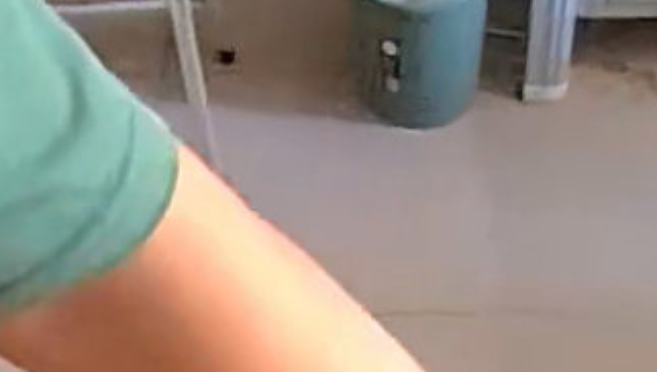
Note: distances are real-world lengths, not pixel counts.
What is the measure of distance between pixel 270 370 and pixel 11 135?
4.28 inches

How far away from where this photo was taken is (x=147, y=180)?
0.323 meters

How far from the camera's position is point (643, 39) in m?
1.990

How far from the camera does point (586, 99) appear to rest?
191.0 cm

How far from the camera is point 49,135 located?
0.300 metres

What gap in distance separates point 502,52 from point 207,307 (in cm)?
174.1

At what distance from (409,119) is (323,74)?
0.546 feet

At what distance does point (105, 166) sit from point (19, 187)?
2.9 centimetres

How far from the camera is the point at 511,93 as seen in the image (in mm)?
1956

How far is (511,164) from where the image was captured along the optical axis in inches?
74.77

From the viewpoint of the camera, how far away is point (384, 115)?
1.927 metres

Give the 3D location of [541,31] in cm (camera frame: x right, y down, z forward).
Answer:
(35.0, -25.3, 191.4)

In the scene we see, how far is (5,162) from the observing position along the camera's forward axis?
287 mm

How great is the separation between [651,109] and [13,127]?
1.704m

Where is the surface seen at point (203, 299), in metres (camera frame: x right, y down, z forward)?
(-0.036, 0.032, 0.339)

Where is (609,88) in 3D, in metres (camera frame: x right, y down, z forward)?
(0.466, -0.162, 1.923)

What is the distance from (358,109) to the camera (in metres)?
1.943
